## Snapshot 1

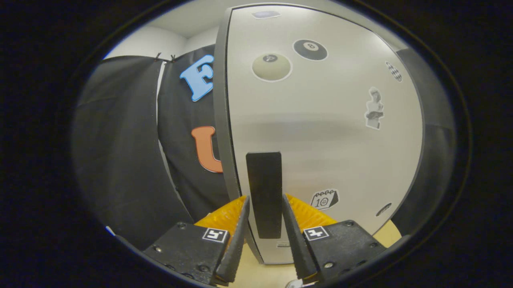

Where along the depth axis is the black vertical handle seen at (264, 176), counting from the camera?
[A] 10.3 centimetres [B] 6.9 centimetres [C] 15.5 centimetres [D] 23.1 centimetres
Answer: C
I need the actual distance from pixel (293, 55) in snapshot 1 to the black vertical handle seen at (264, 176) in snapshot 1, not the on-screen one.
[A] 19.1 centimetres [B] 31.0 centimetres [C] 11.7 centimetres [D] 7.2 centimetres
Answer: A
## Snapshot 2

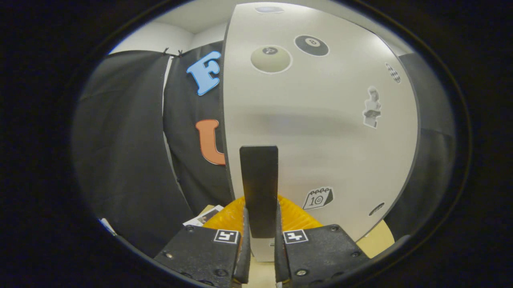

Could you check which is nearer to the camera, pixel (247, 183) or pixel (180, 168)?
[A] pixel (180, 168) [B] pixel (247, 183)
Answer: B
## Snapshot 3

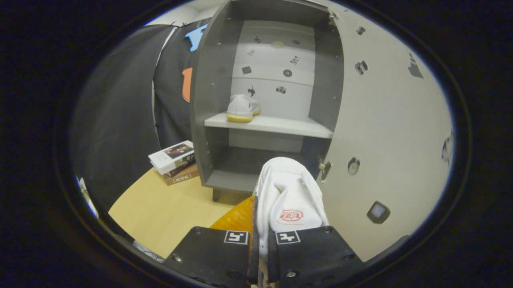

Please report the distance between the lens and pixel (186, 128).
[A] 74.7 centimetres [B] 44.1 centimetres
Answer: A
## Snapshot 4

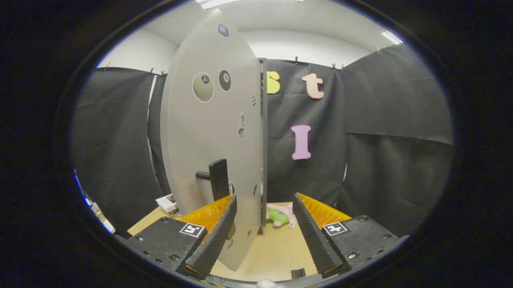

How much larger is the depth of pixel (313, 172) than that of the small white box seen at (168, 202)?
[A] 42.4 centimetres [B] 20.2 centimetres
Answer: A
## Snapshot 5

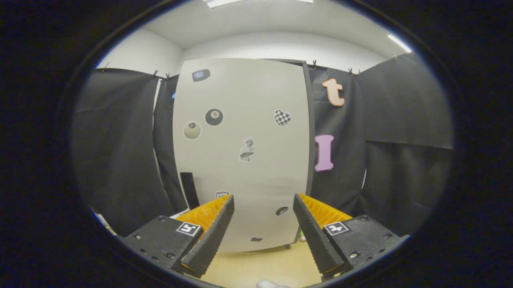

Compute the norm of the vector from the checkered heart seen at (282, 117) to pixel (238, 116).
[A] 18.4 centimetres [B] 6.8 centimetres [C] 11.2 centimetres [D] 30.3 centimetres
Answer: C
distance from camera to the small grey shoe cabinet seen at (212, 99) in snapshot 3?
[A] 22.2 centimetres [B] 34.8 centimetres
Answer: B
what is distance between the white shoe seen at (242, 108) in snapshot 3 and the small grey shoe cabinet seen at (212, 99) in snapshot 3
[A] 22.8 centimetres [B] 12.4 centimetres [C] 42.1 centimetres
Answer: B
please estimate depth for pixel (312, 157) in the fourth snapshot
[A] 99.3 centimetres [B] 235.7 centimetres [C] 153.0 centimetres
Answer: A
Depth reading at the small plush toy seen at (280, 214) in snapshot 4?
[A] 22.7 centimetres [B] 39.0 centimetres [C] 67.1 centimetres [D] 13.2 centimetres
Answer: C
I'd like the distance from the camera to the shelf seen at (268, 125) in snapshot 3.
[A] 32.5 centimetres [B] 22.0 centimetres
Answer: A
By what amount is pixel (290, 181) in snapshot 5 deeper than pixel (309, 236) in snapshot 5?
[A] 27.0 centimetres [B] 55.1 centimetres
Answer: A
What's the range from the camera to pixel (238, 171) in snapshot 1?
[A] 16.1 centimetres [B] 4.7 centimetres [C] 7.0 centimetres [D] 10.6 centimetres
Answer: A
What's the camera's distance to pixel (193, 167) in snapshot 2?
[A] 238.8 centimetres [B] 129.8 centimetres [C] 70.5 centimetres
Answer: C
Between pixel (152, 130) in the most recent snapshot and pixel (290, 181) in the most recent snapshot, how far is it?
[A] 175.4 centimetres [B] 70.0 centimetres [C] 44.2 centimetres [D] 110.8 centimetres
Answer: D
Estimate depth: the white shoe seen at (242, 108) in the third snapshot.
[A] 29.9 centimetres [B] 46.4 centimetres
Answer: A
